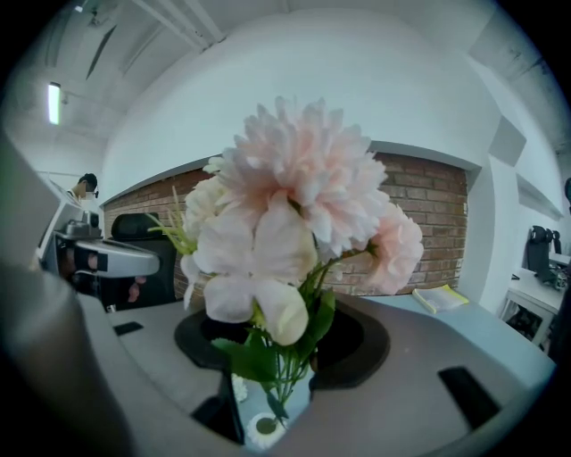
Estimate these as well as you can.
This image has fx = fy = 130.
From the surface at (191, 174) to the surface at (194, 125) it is 31.5cm.
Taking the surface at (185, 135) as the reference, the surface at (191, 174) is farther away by 15.8cm.
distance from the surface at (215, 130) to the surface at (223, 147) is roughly 13.1cm
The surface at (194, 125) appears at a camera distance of 59.3cm.
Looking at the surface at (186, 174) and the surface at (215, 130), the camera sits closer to the surface at (215, 130).
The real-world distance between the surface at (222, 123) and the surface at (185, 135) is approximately 29.8cm.
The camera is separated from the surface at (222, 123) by 54.3cm.
